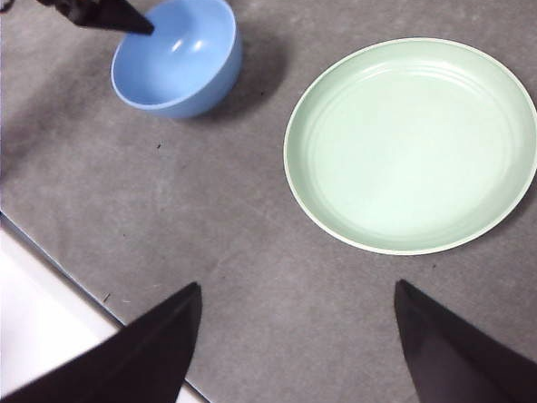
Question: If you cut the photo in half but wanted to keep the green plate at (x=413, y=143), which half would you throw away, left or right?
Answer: left

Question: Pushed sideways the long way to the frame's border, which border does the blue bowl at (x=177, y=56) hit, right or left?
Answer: right

